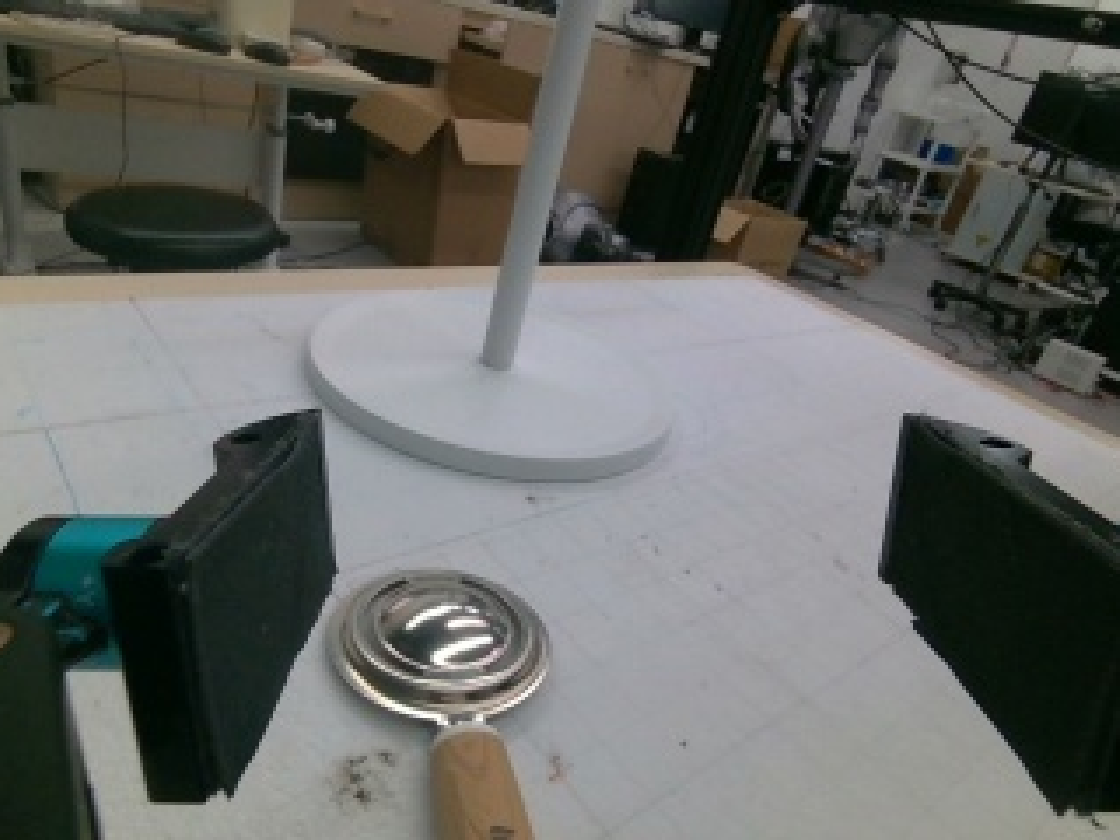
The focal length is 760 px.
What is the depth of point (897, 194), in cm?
498.8
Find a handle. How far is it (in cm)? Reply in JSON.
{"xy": [477, 785], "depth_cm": 19.4}
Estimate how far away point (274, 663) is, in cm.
8.0
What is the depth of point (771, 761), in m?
0.242
